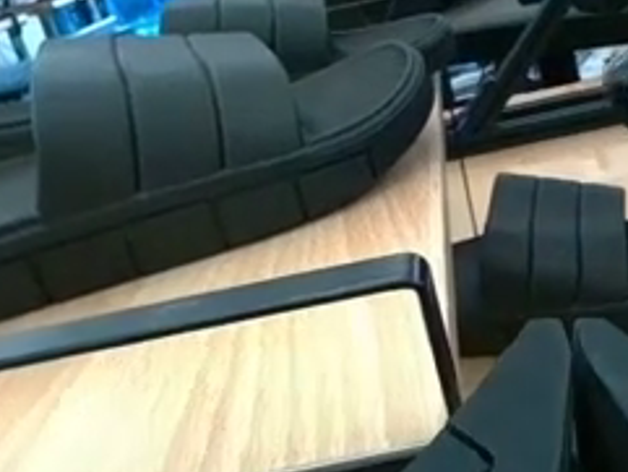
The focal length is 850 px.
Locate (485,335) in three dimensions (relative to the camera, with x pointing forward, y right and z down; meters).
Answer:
(0.441, 0.091, 0.052)

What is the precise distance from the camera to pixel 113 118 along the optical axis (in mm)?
252

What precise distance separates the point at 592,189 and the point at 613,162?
0.21m

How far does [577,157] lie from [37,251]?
20.32 inches

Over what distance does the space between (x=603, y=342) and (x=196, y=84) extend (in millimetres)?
188

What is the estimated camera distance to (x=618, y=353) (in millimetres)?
88

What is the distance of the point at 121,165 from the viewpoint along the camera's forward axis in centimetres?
25.3

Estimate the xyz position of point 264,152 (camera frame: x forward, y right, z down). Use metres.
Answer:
(0.255, -0.013, -0.025)

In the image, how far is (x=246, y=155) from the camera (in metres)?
0.25

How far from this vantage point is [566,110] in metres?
0.76

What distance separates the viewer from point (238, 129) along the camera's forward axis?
10.03 inches

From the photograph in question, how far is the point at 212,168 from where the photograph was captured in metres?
0.25

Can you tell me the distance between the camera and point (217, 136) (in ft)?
0.83

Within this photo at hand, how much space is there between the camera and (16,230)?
0.882 feet

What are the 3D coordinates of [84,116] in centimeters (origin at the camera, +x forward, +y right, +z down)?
(25.3, -6.3, -3.4)
